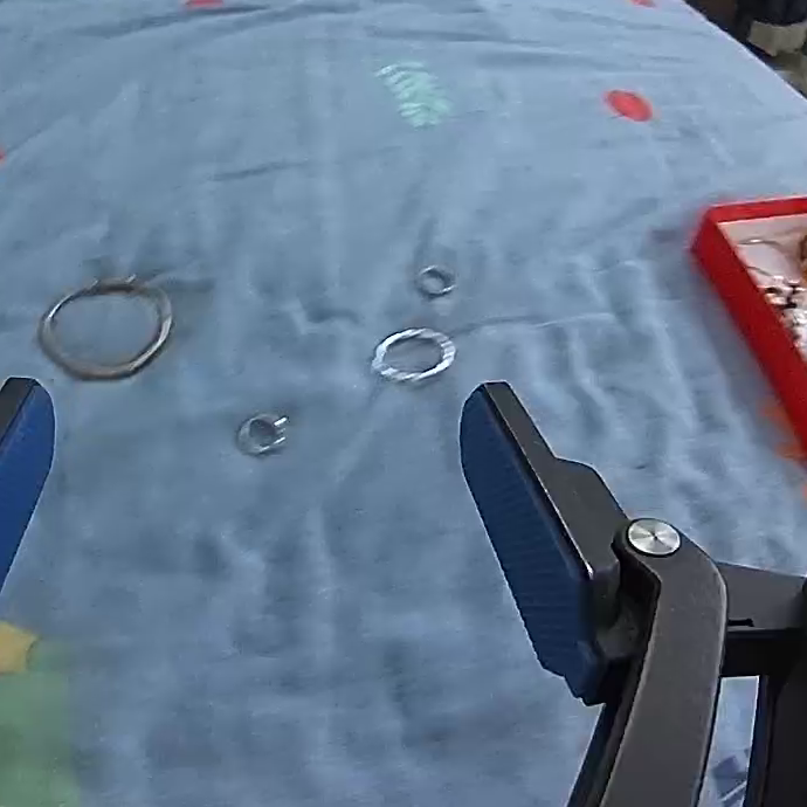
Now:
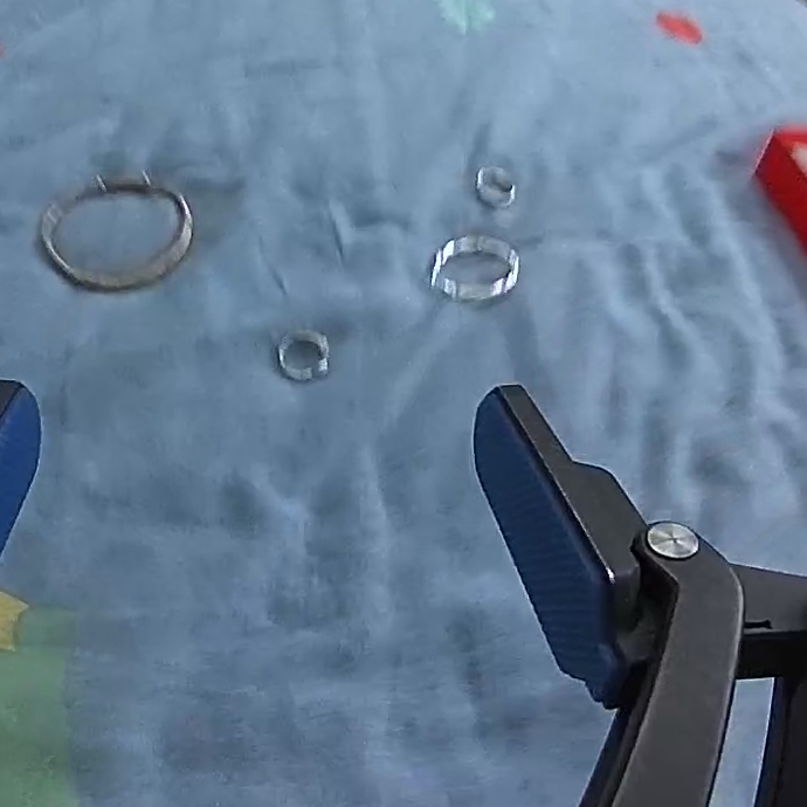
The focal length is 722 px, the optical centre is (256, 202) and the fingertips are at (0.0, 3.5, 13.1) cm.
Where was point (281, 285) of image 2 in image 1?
[244, 375]
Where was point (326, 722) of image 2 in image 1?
[278, 731]
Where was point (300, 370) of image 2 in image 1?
[259, 446]
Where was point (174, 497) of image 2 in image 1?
[155, 550]
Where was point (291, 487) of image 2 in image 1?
[251, 541]
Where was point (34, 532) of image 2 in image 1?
[39, 577]
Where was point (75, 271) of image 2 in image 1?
[71, 362]
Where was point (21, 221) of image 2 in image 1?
[24, 319]
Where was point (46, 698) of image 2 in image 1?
[50, 711]
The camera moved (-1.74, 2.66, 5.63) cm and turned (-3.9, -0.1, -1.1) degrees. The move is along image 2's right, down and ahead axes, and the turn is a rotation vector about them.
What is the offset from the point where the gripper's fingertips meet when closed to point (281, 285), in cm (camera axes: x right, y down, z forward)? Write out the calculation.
Match in image 1: (244, 375)
Lens distortion: small
Corrected for the turn = (244, 375) rotated by (3.9, 0.1, 1.1) degrees = (243, 324)
Shift in y = 324 - 285 = 39 px
Pixels from centre = 324 - 202 = 122 px
Depth = (focal length · move down - pixels from centre · move ahead) / shift = (722 · 2.66 - 122 · 5.63) / 39 = (1920.52 - 686.86) / 39 = 1233.66 / 39 = 31.6 cm
Right of the camera = (x - centre x) · depth / focal length = (281 - 256) · 31.6 / 722 = 1.1 cm
Down from the camera = (y - centre y) · depth / focal length = (285 - 202) · 31.6 / 722 = 3.6 cm
From the fingertips = (right, down, depth) - fingertips = (1.1, 3.6, 31.6) - (0.0, 3.5, 13.1) = (1.1, 0.1, 18.5) cm
Between the fingers? no
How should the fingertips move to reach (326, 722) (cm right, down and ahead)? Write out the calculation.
Match in image 1: (278, 731)
Lens distortion: too large to triangulate
Depth by eye ≈ 18.6 cm
Right of the camera ≈ 2.2 cm
Down from the camera ≈ 16.6 cm
From the fingertips = (right, down, depth) - fingertips = (2.2, 16.6, 18.6) - (0.0, 3.5, 13.1) = (2.2, 13.1, 5.5) cm
Between the fingers? no
